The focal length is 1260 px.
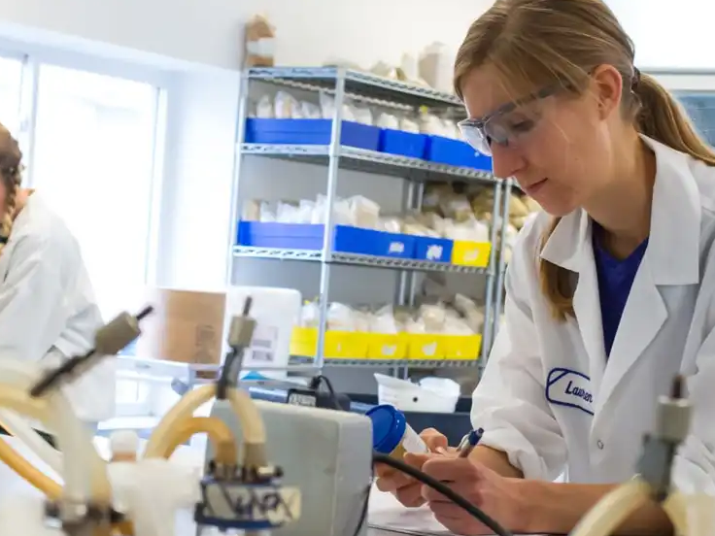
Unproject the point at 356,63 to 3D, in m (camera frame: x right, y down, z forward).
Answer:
(-0.01, -0.94, 5.86)

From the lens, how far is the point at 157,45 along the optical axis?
17.1 ft

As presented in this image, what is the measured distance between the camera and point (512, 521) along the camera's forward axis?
1.44 m

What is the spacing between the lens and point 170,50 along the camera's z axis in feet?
17.4

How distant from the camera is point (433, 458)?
56.1 inches

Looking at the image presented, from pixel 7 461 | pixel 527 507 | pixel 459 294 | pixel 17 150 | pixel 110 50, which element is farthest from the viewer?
pixel 459 294

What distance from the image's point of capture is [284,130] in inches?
216

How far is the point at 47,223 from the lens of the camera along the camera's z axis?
135 inches

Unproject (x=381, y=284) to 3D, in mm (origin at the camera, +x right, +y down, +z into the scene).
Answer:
(117, 80, 6283)

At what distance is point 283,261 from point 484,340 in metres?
1.17

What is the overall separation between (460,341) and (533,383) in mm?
4305

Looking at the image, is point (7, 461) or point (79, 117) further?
point (79, 117)

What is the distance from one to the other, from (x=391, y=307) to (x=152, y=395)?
1.20m

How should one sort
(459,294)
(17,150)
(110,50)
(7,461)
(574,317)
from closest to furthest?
(7,461), (574,317), (17,150), (110,50), (459,294)

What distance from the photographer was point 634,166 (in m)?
1.69

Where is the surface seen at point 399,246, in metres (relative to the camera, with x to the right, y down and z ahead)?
(0.19, -0.10, 5.72)

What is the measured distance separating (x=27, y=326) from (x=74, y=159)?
223 centimetres

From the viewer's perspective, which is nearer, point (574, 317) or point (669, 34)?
point (574, 317)

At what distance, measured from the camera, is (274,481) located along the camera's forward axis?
0.71 meters

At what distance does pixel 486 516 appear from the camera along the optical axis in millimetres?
1329

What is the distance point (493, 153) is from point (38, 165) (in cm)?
387

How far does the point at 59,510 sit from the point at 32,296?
2.86 meters

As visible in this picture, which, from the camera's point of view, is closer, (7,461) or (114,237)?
(7,461)
